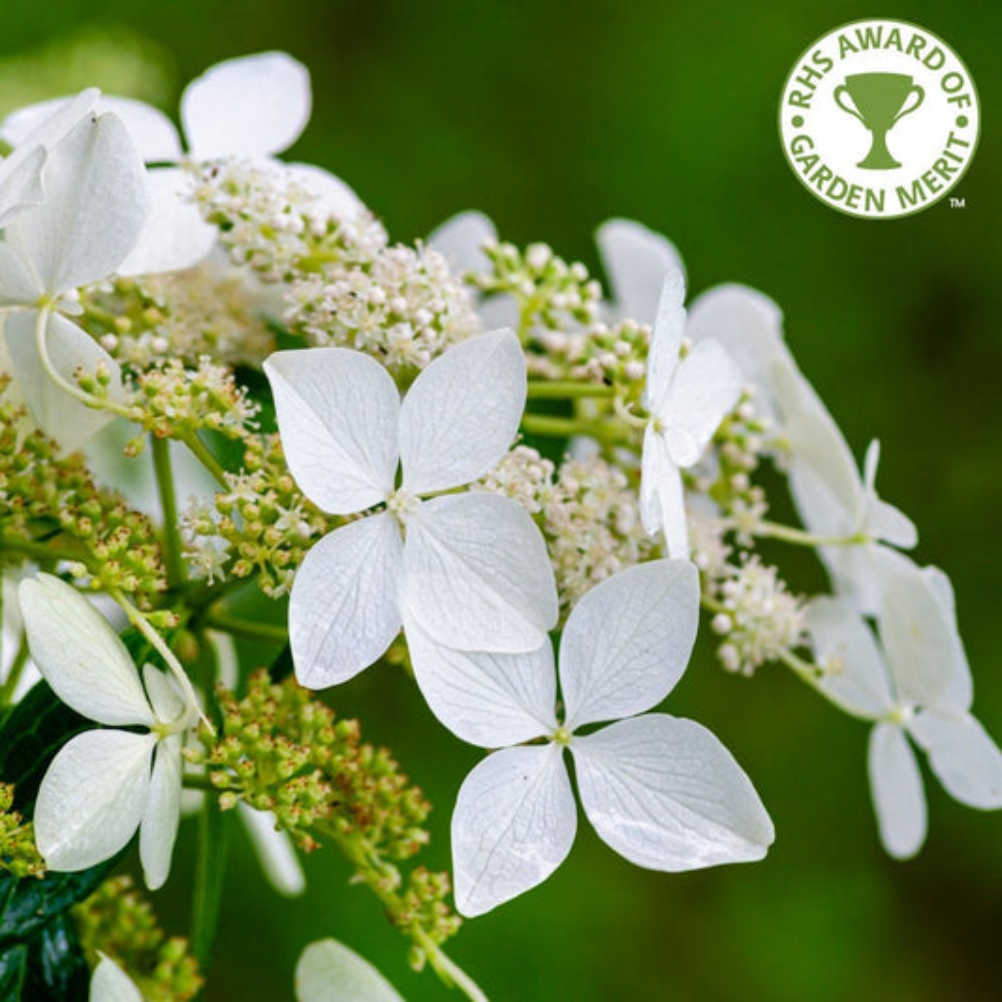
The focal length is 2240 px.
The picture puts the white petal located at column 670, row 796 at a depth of 26.4 centimetres.
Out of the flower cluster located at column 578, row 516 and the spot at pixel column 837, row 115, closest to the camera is the flower cluster located at column 578, row 516.
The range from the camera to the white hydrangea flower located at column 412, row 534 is 26.3 centimetres.
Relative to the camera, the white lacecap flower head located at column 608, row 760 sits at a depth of 26.6 centimetres.
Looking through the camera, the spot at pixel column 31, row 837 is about 25.2 centimetres away.
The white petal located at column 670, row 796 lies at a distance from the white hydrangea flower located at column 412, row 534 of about 4.3 centimetres.
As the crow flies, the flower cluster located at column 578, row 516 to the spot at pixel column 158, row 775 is 6.2 centimetres.
